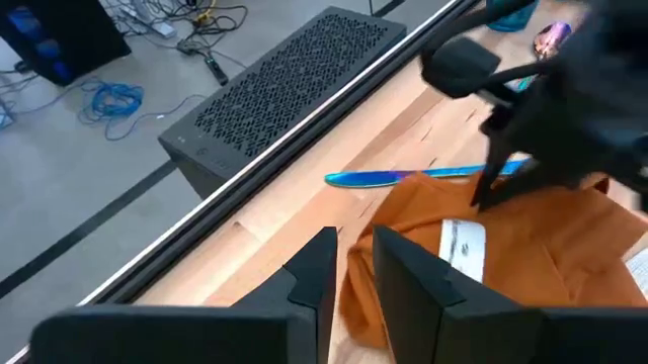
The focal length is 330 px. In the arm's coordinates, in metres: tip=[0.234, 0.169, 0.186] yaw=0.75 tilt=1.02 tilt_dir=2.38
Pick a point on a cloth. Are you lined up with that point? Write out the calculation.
Cloth: at (561, 233)
Spot straight below the gripper: (364, 359)
Error right in the picture ≈ 0.168 m
Error up in the picture ≈ 0.080 m
Picture right, in the arm's axes = (cos(yaw), sin(yaw)) = (cos(0.75), sin(0.75)) = (0.732, 0.682)
Picture up, in the arm's axes = (-sin(yaw), cos(yaw)) = (-0.682, 0.732)
Move = error right × picture right + error up × picture up = 0.168 × (0.732, 0.682) + 0.080 × (-0.682, 0.732) = (0.068, 0.173) m
New position = tip + move = (0.234, 0.169) + (0.068, 0.173) = (0.302, 0.342) m
Distance to move = √(0.068² + 0.173²) = 0.186 m
Lined up (within 0.02 m)? 0.186 ≥ 0.02, so no
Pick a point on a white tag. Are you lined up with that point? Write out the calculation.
White tag: at (462, 248)
Spot straight below the gripper: (364, 359)
Error right in the picture ≈ 0.083 m
Error up in the picture ≈ 0.069 m
Picture right, in the arm's axes = (cos(yaw), sin(yaw)) = (cos(0.75), sin(0.75)) = (0.732, 0.682)
Picture up, in the arm's axes = (-sin(yaw), cos(yaw)) = (-0.682, 0.732)
Move = error right × picture right + error up × picture up = 0.083 × (0.732, 0.682) + 0.069 × (-0.682, 0.732) = (0.014, 0.107) m
New position = tip + move = (0.234, 0.169) + (0.014, 0.107) = (0.248, 0.276) m
Distance to move = √(0.014² + 0.107²) = 0.108 m
Lined up (within 0.02 m)? 0.108 ≥ 0.02, so no
